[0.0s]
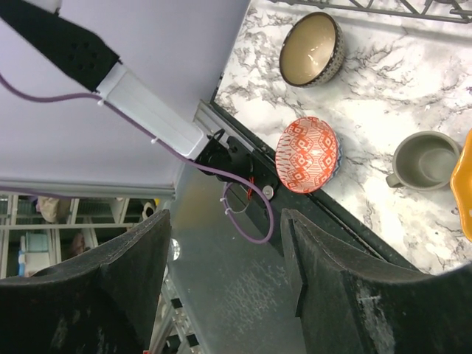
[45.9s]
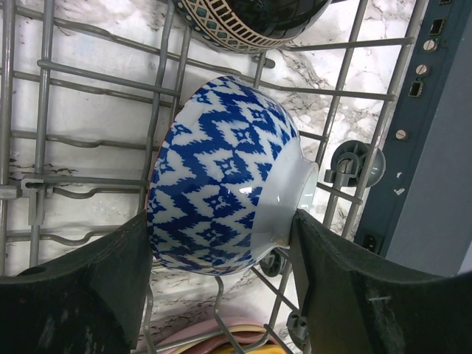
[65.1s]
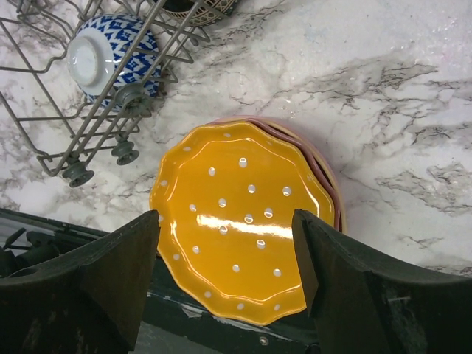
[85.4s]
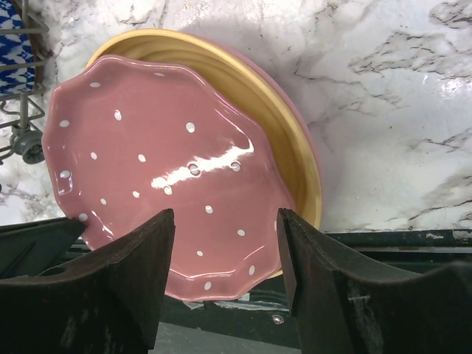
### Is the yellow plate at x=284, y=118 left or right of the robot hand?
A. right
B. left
A. right

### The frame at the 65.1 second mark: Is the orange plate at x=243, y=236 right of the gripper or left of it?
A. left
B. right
B. right

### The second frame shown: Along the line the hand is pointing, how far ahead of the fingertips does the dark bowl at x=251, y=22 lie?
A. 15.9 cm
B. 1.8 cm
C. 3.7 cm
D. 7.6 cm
D. 7.6 cm

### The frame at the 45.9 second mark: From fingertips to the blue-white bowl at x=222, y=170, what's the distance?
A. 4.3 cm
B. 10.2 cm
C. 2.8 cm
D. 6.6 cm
A. 4.3 cm

